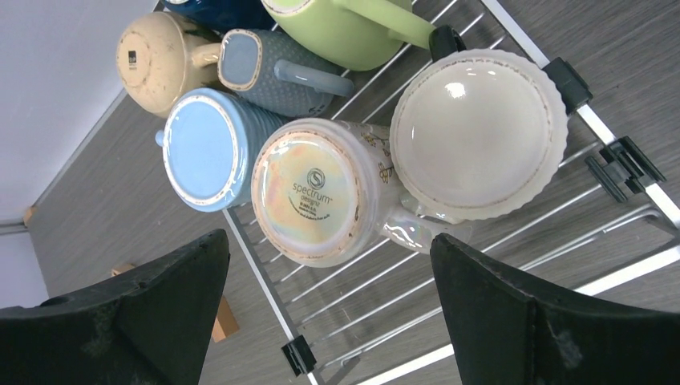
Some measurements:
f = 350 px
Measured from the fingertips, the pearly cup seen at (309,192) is 5 cm away.
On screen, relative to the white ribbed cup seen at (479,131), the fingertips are lower.
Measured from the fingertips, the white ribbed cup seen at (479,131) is 9 cm away.
